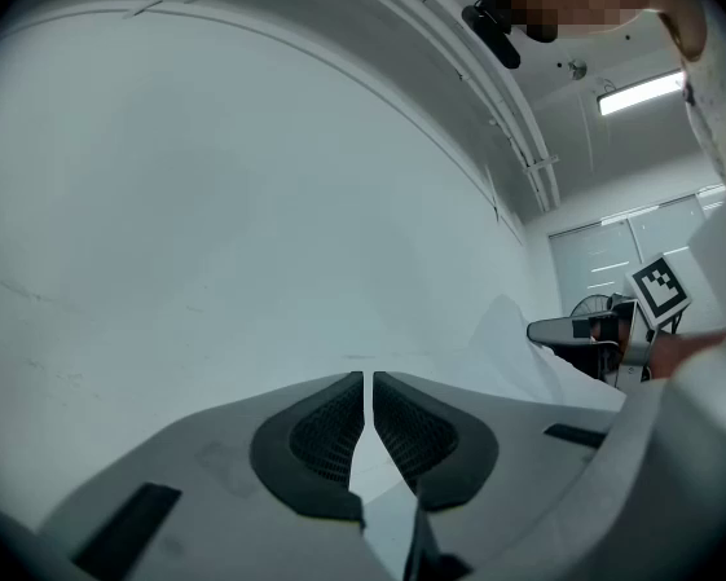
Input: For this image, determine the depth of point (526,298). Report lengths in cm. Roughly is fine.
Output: 153 cm.
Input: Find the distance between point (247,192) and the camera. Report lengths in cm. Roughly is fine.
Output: 34 cm.
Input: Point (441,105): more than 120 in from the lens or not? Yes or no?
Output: No.
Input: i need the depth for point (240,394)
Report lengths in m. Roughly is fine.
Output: 0.29 m.
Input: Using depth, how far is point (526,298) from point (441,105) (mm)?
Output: 1972 mm.
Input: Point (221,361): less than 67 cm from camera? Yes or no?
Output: Yes.
